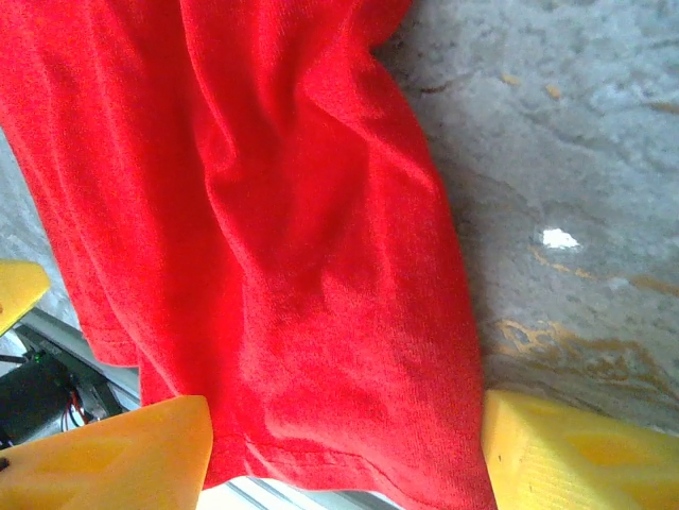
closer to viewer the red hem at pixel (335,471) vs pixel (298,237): pixel (298,237)
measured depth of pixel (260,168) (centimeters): 9.1
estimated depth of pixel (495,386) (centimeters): 9.5
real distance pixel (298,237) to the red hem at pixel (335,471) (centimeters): 7.1
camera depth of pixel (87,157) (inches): 5.2
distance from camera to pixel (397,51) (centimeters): 7.4
